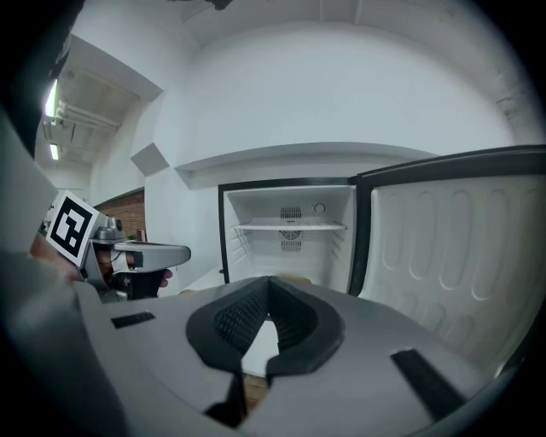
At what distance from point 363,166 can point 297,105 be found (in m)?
0.516

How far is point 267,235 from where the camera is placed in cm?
58.3

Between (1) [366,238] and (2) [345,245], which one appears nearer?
(1) [366,238]

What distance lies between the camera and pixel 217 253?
2.921 ft

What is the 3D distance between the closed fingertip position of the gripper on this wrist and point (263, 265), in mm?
530

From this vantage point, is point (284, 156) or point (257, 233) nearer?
point (257, 233)

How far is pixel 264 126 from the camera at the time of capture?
0.608 metres

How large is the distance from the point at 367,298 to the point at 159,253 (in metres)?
0.407

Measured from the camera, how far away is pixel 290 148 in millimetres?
634

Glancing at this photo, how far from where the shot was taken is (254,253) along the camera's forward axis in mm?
594

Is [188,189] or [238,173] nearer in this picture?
[238,173]

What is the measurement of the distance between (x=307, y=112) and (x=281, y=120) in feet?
0.473

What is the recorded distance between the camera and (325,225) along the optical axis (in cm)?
39.2

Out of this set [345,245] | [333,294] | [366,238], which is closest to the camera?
[333,294]

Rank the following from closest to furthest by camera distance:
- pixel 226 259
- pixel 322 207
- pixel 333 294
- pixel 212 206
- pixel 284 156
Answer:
pixel 333 294
pixel 226 259
pixel 322 207
pixel 284 156
pixel 212 206

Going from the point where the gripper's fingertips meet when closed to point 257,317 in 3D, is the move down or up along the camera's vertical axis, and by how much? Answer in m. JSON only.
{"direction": "down", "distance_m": 0.024}

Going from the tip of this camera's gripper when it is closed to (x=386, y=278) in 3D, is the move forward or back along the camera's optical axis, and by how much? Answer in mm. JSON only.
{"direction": "forward", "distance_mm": 98}

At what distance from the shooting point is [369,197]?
23.9cm

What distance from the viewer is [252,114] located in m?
0.617

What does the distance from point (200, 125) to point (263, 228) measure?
83.3 centimetres

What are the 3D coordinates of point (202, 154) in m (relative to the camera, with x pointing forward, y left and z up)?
(0.699, 0.434, 0.382)

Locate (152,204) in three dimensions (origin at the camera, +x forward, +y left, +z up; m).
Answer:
(0.803, 0.956, 0.089)

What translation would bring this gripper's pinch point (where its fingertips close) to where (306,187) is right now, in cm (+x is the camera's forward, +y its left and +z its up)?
(22.4, -9.7, 12.8)

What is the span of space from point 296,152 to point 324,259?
582 mm

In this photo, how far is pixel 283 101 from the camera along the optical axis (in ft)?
1.897

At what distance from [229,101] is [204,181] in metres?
0.578

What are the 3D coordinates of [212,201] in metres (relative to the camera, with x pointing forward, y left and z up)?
(0.878, 0.437, 0.106)
